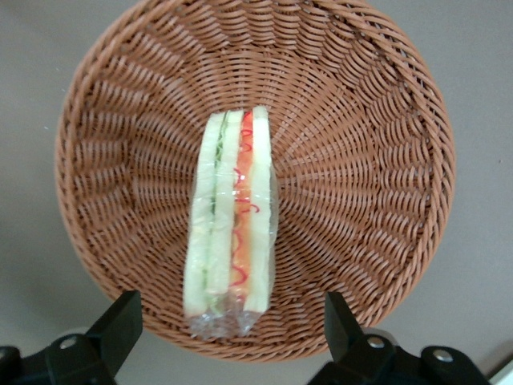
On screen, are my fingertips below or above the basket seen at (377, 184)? In the picture, the fingertips are below the basket seen at (377, 184).
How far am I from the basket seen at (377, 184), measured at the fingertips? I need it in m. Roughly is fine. 0.16 m from the fingertips.
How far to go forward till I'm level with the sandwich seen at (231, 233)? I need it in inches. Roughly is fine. The sandwich seen at (231, 233): 1 in.
